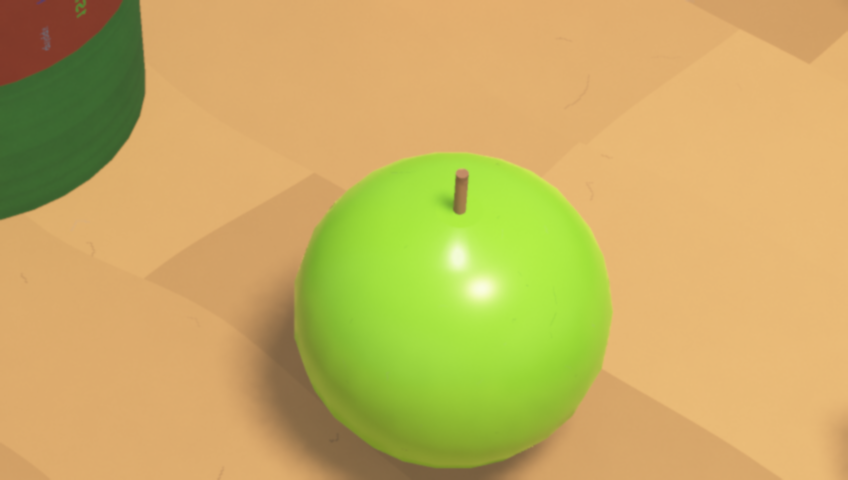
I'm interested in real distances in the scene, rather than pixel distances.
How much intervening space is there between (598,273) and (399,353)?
1.74 inches

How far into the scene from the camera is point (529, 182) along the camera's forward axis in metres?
0.43

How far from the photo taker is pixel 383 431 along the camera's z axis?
16.63 inches

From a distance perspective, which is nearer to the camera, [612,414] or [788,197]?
[612,414]

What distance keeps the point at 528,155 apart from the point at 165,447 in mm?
115

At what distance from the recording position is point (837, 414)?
46.3cm

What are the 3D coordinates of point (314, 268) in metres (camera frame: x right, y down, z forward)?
(-0.021, 0.005, 0.425)

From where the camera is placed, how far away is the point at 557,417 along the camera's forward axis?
1.398 feet

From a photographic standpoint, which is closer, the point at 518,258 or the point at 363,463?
the point at 518,258

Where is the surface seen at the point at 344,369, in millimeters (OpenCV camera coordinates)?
(-15, 25, 419)

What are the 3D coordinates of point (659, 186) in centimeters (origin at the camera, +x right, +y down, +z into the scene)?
(5.4, -1.2, 50.5)

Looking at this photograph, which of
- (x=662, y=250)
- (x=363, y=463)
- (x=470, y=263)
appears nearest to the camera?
(x=470, y=263)

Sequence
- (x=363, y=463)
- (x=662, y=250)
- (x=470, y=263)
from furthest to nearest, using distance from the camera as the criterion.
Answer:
(x=662, y=250) > (x=363, y=463) > (x=470, y=263)

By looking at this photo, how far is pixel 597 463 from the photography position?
17.79 inches

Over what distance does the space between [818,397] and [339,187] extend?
0.385 feet

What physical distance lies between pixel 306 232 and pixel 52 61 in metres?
0.07

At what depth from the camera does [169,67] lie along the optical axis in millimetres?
525

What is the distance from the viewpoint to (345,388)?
42.1cm

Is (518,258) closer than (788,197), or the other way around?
(518,258)

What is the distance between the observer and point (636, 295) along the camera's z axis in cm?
48.2

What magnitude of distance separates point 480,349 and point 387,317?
0.060 ft

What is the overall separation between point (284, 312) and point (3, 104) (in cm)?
7.4

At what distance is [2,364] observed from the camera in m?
0.46
